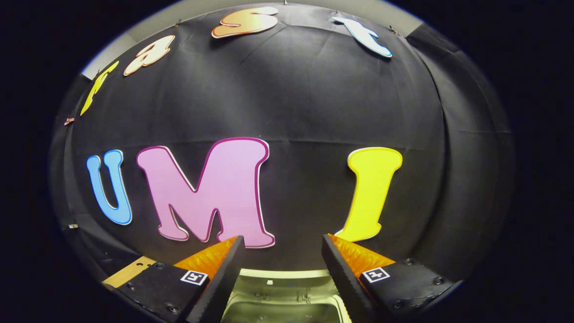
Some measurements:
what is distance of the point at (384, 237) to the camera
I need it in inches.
About 13.8 inches.
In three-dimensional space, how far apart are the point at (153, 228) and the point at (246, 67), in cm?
About 54.2 centimeters.
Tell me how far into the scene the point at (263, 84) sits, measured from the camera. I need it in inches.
About 11.1 inches.
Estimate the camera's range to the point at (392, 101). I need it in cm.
About 29.8 centimeters.
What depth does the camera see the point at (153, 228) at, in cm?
About 29.4 centimeters.
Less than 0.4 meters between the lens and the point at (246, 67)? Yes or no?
Yes.
